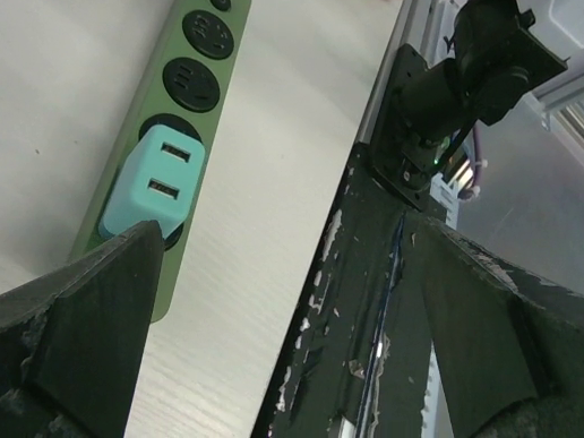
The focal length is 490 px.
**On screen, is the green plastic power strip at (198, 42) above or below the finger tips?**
Above.

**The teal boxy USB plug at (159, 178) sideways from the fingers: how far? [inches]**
2.0 inches left.

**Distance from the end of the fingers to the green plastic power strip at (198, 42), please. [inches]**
7.4 inches.

